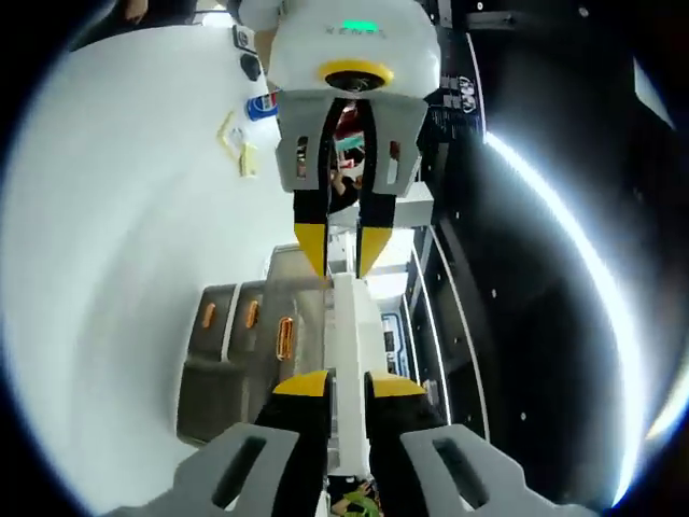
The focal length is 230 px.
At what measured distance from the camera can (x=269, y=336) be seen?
167mm

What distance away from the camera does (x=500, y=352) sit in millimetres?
2344

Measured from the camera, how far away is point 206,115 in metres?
0.279

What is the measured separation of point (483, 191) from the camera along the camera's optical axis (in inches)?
101.08

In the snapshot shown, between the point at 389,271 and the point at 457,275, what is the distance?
175.0 centimetres

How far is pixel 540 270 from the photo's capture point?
5.588ft

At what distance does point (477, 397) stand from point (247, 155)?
3.917 m

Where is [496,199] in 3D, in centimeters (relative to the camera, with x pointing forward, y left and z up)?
(232.9, -186.7, 84.3)

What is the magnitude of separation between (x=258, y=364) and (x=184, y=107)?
1.251 ft

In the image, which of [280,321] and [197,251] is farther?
[197,251]

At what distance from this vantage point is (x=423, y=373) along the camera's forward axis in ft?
15.181

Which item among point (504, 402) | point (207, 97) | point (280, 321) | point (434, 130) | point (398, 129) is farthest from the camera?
point (504, 402)

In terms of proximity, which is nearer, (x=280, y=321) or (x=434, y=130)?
(x=280, y=321)

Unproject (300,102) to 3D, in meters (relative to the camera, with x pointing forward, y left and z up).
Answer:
(0.100, 0.026, 0.091)

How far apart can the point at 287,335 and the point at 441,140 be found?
946 mm

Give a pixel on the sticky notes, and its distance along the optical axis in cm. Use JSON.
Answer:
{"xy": [248, 162], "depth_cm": 43.3}

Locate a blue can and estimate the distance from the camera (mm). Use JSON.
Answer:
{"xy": [261, 106], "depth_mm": 411}

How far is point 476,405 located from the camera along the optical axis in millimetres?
2661

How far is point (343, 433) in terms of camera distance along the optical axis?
0.159m
